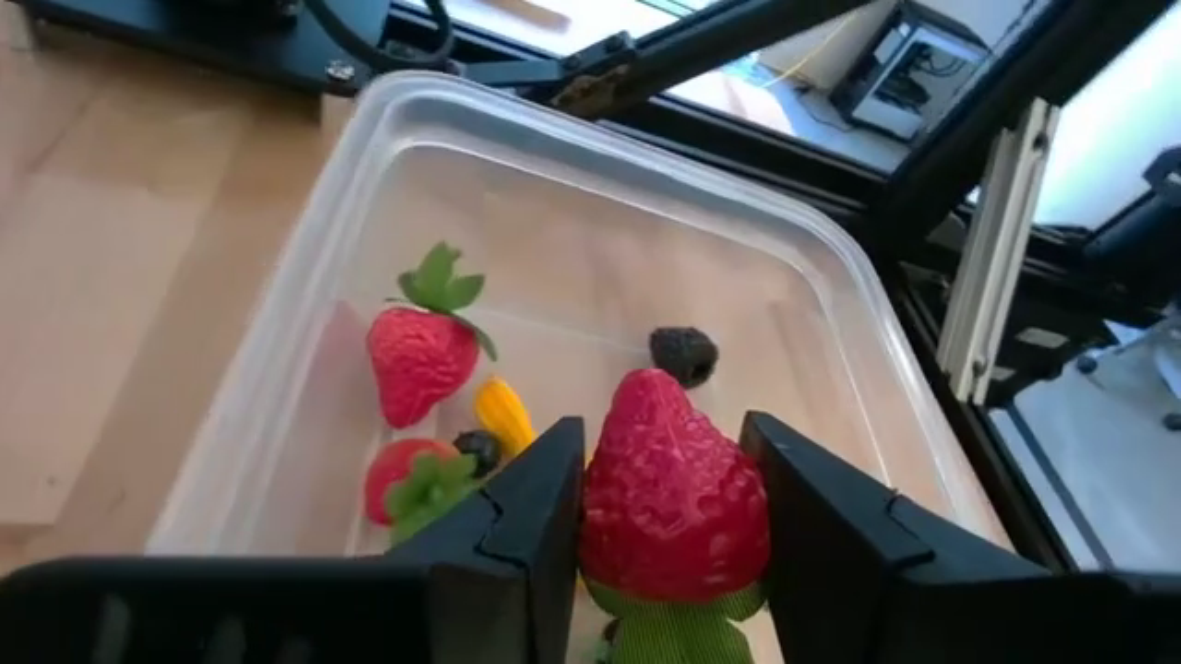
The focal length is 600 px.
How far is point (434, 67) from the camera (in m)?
0.25
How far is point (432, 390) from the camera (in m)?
0.16
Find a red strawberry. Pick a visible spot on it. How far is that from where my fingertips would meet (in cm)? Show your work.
Where the fingertips would meet: pixel (651, 442), depth ≈ 11.0 cm
Red strawberry: pixel (674, 535), depth ≈ 7.7 cm
Ahead = object depth - fingertip depth = 7.7 - 11.0 = -3.3 cm
Right of the fingertips ≈ 0.0 cm
Down from the fingertips ≈ 0.7 cm
Straight-line distance = √(ahead² + right² + down²) = √((-3.3)² + 0.0² + 0.7²) = 3.4 cm
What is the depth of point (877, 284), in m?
0.20
